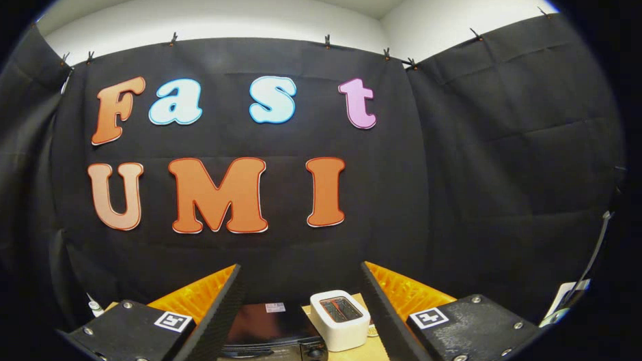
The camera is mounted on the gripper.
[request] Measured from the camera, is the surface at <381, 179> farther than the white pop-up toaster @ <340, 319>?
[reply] yes
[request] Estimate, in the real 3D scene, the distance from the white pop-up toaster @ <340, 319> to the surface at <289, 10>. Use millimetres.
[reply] About 1812mm, straight-line.
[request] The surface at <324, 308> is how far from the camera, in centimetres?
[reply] 49cm, roughly.
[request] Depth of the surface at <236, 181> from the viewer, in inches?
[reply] Close to 28in.
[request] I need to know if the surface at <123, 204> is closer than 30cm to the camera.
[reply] no
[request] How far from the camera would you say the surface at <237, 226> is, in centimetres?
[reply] Estimated at 71cm.
